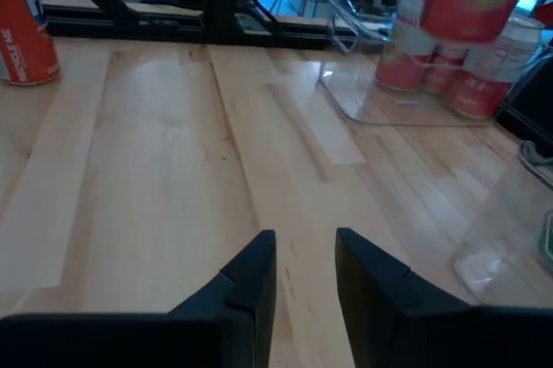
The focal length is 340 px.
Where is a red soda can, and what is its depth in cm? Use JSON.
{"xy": [412, 45], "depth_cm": 44.0}
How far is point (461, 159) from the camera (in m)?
0.388
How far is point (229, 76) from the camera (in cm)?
46.0
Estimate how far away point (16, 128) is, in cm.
31.7
